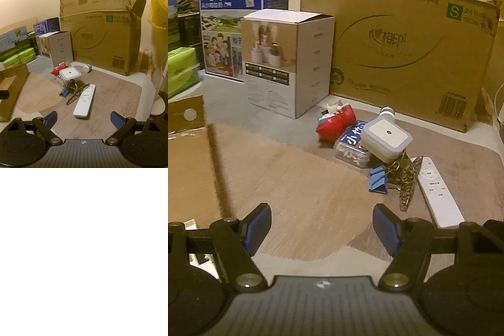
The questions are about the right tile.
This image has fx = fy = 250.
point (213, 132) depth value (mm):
397
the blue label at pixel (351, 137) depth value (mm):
376
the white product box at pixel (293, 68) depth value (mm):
389
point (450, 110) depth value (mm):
463
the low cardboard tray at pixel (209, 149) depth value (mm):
358
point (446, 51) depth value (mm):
394
